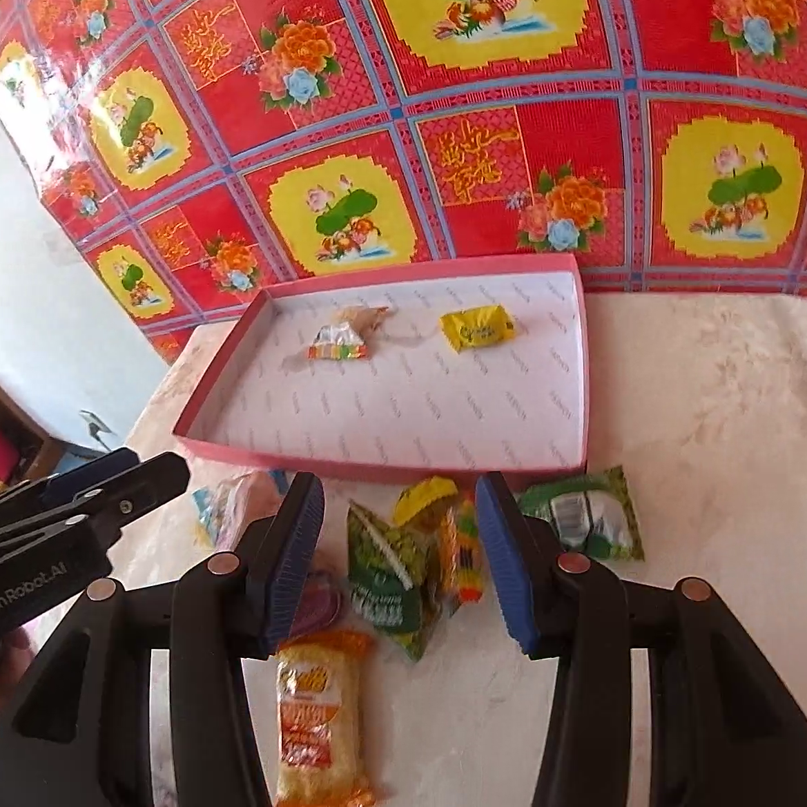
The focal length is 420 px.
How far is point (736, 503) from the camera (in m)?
0.158
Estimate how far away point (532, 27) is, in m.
0.170
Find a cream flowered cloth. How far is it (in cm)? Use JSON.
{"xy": [733, 435], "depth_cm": 18.1}
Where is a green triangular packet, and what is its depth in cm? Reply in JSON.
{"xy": [388, 566], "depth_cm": 16.4}
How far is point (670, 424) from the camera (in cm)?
20.3
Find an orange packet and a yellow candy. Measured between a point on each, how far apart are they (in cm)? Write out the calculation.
Orange packet: at (319, 718), depth ≈ 13.8 cm
Yellow candy: at (478, 329), depth ≈ 26.6 cm
Difference across the image ≈ 19.8 cm
Depth difference = 26.6 - 13.8 = 12.8 cm
Total distance = √(difference across the image² + depth difference²) = √(19.8² + 12.8²) = 23.6 cm
